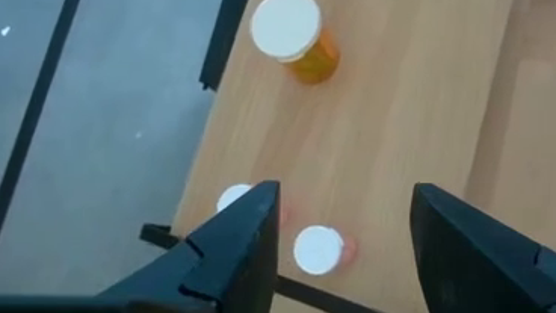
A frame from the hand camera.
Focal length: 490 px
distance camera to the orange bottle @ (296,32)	29.6 centimetres
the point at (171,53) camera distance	149.2 centimetres
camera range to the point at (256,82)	36.9 centimetres
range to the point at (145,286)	6.3 centimetres
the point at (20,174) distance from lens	159.0 centimetres
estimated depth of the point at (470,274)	7.6 centimetres
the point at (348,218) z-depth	32.9 centimetres
